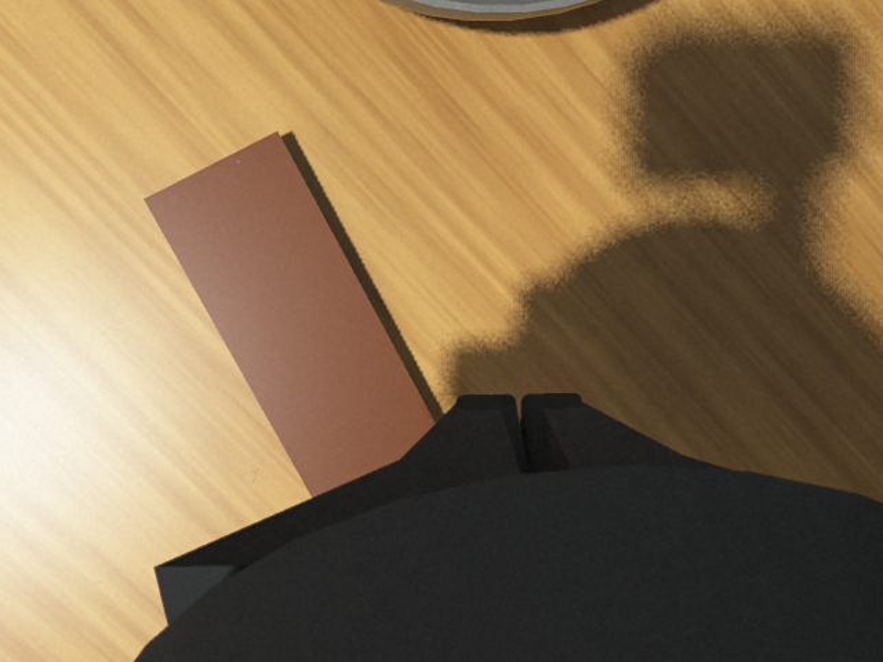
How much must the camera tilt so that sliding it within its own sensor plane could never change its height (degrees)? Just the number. 9
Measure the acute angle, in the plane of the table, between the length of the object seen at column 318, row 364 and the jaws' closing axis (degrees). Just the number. 63
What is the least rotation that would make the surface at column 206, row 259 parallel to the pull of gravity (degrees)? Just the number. 90
